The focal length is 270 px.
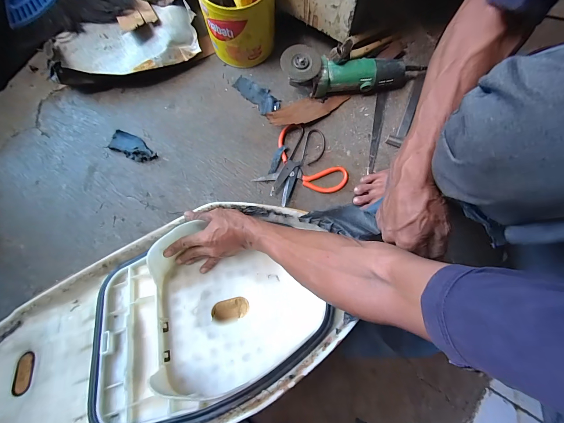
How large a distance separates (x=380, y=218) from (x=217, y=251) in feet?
0.870

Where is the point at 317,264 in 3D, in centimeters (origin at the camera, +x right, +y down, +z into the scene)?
(4.0, 6.1, 31.1)

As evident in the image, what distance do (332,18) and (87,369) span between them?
2.538 ft

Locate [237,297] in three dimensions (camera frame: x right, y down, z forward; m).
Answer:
(-0.083, 0.160, 0.503)

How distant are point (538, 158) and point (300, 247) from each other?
234 mm

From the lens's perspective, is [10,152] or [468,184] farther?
[10,152]

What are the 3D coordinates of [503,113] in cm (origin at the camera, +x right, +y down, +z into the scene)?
(14.9, -6.6, 18.3)

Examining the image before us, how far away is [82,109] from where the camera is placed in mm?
609

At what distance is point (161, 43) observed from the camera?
1.941 ft

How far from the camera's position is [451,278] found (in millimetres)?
209

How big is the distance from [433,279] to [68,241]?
2.204 feet

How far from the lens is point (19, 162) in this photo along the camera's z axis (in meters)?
0.600

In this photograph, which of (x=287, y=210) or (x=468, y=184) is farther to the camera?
(x=287, y=210)

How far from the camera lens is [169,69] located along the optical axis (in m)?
0.605

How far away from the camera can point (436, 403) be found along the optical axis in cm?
51.0

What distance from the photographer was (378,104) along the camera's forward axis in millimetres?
619

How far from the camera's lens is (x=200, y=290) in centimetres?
49.5

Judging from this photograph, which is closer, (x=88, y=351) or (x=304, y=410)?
(x=88, y=351)

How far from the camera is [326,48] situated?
2.007 ft

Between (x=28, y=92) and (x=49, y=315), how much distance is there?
1.644 feet

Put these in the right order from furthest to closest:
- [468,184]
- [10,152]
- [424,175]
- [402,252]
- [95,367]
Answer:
[10,152] > [95,367] > [424,175] > [402,252] > [468,184]

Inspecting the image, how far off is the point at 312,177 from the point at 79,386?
1.787 ft

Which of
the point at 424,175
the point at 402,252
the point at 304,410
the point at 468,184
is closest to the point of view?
the point at 468,184
